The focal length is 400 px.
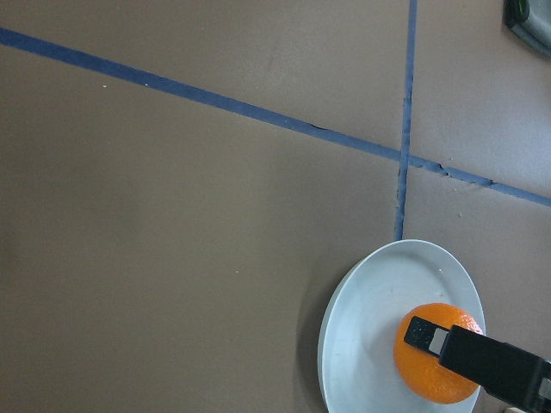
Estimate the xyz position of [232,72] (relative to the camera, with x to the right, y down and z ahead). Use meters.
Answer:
(-0.032, -0.102, 0.299)

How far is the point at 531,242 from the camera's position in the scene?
0.46 m

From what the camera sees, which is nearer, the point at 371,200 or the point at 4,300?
the point at 4,300

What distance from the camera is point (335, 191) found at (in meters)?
0.34

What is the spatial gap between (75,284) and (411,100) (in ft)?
1.07

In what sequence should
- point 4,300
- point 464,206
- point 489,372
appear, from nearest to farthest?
point 4,300 → point 489,372 → point 464,206

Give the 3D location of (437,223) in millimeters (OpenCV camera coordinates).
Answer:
(158, 14, 392)

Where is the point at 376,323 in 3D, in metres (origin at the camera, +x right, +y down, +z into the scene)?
(0.086, 0.099, 0.343)

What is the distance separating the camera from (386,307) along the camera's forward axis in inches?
13.80

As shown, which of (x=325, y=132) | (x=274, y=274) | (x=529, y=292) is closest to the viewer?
(x=274, y=274)

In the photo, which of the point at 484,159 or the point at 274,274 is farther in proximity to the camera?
the point at 484,159

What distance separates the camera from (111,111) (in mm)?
258

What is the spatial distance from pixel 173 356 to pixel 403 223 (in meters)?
0.23

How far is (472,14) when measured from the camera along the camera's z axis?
43.9 cm

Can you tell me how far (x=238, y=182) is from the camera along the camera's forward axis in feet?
0.97

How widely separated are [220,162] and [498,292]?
0.34 meters

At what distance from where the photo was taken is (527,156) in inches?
18.49

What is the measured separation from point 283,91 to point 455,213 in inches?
8.63

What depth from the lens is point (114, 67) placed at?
0.26m

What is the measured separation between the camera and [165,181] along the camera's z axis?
0.27 meters

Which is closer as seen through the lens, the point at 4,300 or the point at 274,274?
the point at 4,300

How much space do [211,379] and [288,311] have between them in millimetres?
74

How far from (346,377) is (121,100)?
26.8 centimetres
